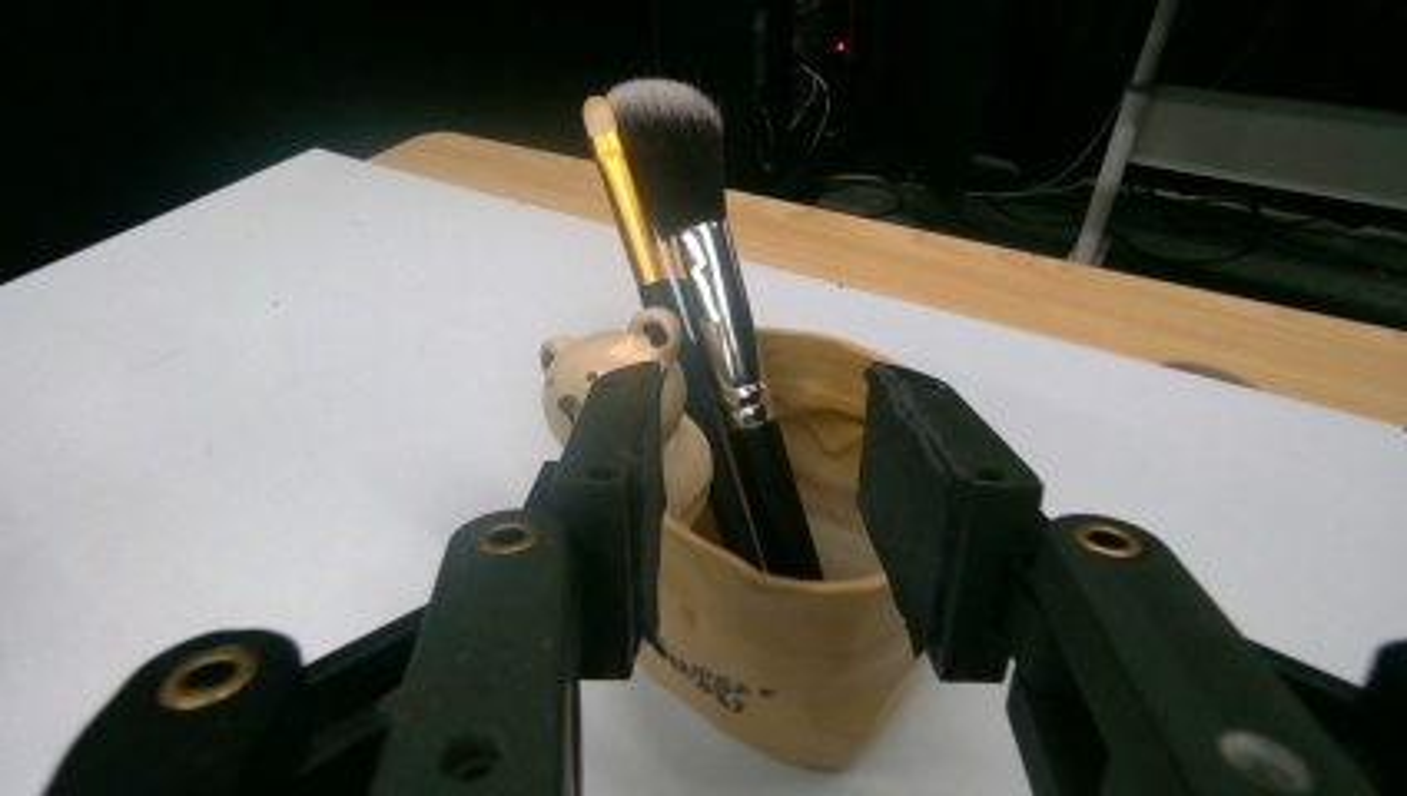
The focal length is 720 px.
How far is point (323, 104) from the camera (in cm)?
100.3
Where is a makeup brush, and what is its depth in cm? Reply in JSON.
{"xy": [665, 114], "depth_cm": 15.3}
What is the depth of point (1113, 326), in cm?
32.1
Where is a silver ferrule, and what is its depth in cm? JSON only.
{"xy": [701, 247], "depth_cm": 15.2}
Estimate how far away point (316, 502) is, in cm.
25.0
